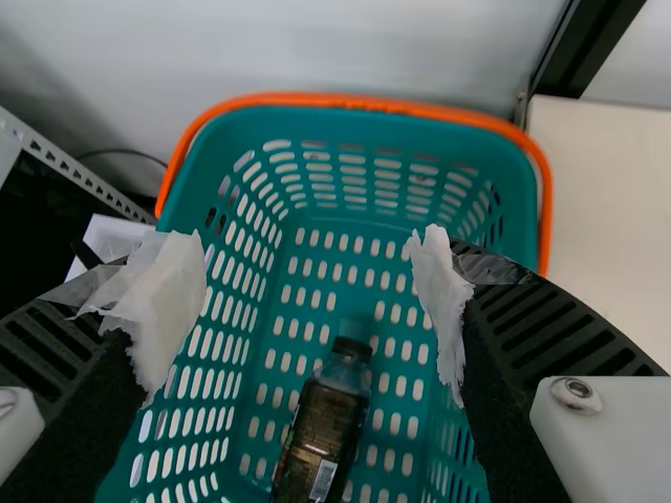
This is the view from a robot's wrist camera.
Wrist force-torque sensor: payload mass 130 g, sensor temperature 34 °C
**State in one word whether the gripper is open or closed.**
Open

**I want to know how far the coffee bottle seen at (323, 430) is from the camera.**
14.3 inches

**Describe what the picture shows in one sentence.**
A robot gripper with white material on its fingertips is positioned over a teal plastic basket with an orange rim that holds a dark bottle with a black cap.

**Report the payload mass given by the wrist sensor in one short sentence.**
The payload mass is 130 g.

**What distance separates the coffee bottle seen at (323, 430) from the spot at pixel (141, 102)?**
22.4 inches

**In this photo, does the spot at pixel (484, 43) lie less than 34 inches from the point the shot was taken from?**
yes

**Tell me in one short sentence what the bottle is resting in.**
It is in a teal plastic basket with slotted holes.

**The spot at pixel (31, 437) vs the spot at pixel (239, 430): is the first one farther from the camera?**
no

